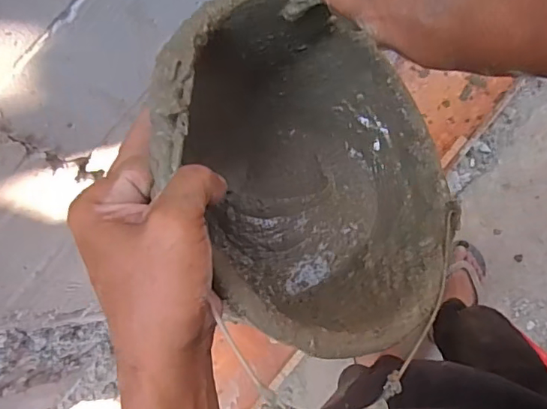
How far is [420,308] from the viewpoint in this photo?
0.384m

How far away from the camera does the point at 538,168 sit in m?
1.333

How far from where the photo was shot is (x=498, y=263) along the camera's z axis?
130.5cm

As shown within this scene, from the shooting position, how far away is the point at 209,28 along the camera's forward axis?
0.329 meters

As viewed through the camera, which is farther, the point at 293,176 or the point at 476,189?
the point at 476,189

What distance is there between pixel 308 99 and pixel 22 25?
0.868 feet

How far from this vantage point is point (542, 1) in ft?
0.664

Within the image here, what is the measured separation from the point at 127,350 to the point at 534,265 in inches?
50.62

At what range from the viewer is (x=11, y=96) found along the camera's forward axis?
18.76 inches

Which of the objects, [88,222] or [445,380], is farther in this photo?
[445,380]

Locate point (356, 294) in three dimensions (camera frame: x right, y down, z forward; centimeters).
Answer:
(7.1, 7.7, 43.6)

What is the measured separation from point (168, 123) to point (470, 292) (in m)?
1.144

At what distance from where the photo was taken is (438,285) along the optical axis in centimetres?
40.5

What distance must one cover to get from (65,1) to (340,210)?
0.319 metres

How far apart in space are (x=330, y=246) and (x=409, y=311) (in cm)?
12.6

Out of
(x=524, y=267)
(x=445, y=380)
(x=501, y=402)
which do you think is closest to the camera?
(x=501, y=402)

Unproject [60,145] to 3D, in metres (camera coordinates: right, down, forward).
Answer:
(-0.246, -0.068, 0.585)

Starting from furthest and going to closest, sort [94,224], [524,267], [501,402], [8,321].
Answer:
[524,267] > [8,321] > [501,402] > [94,224]

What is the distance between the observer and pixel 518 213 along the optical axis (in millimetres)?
1323

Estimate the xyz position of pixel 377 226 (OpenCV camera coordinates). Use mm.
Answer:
(98, 21, 483)

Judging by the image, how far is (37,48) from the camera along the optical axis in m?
0.462

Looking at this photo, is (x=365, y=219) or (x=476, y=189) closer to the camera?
(x=365, y=219)

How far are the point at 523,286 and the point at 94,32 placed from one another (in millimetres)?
1192
